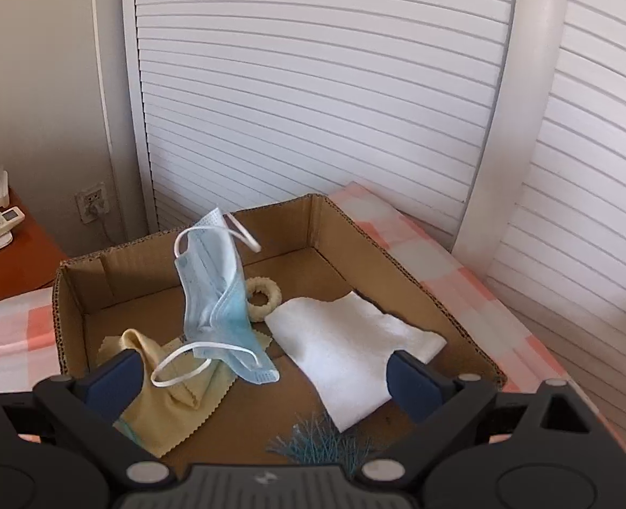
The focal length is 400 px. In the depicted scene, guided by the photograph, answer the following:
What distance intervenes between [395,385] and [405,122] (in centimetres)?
40.3

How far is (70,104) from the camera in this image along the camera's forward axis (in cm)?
71.2

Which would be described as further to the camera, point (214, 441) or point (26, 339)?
point (26, 339)

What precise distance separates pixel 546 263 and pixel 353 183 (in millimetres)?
286

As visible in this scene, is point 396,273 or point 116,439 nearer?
point 116,439

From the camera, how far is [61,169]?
76.6cm

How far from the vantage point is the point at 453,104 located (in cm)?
41.9

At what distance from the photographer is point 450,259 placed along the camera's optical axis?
447 mm

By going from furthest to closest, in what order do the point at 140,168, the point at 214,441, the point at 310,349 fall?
the point at 140,168, the point at 310,349, the point at 214,441

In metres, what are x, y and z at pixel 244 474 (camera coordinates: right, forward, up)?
(-0.010, 0.058, -0.036)

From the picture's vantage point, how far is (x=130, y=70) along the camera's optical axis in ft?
2.445

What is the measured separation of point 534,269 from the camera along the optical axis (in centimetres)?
41.0

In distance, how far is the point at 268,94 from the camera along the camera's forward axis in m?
0.580

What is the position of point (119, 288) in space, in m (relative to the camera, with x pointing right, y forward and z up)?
(-0.168, 0.321, -0.030)

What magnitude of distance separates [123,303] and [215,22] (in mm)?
486

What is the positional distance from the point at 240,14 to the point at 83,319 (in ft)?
1.613

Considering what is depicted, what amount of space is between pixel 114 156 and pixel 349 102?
2.085ft

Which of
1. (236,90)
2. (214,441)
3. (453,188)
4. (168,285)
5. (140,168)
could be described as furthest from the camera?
(140,168)

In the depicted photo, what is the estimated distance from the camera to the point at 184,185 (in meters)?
0.844

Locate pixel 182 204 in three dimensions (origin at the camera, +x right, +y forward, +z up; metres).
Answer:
(-0.300, 0.884, 0.117)

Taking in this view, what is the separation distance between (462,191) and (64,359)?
1.474 ft

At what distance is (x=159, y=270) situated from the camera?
13.22 inches

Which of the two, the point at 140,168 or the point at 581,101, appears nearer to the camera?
the point at 581,101
